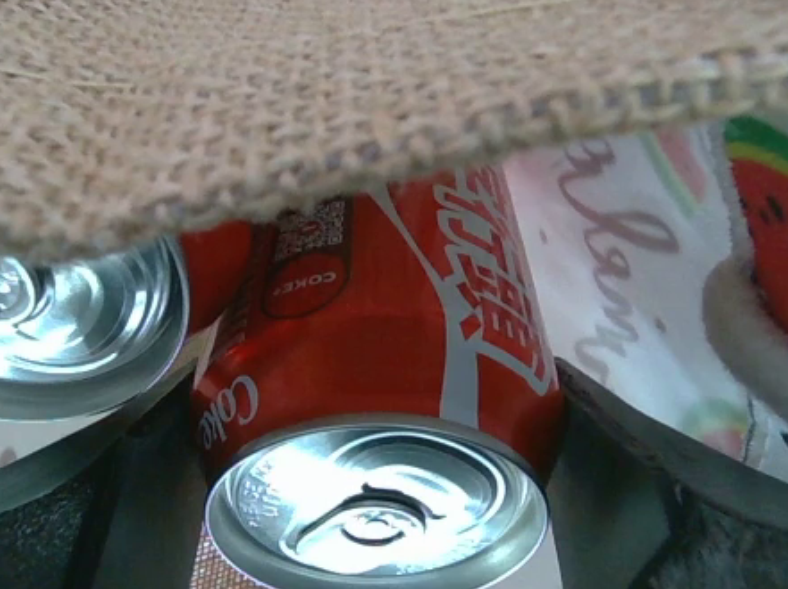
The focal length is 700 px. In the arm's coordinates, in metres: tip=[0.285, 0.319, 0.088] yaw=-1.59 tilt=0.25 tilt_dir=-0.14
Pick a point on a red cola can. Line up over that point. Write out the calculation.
Red cola can: at (381, 411)
Where the gripper would land: (378, 363)
Offset right in the image: about -0.001 m
Offset up in the image: about 0.032 m, ignoring height (the point only appears below the landing spot because of the viewpoint)
Image right, in the arm's axes = (cos(yaw), sin(yaw)) = (cos(-1.59), sin(-1.59)) = (-0.019, -1.000)
Image up, in the arm's axes = (-sin(yaw), cos(yaw)) = (1.000, -0.019)
Move = offset right * image right + offset up * image up = -0.001 * (-0.019, -1.000) + 0.032 * (1.000, -0.019) = (0.032, 0.000) m
New position = tip + move = (0.285, 0.319) + (0.032, 0.000) = (0.317, 0.319) m
Length of the move = sqrt(0.032^2 + 0.000^2) = 0.032 m
Lined up already (within 0.02 m)? 0.032 >= 0.02, so no
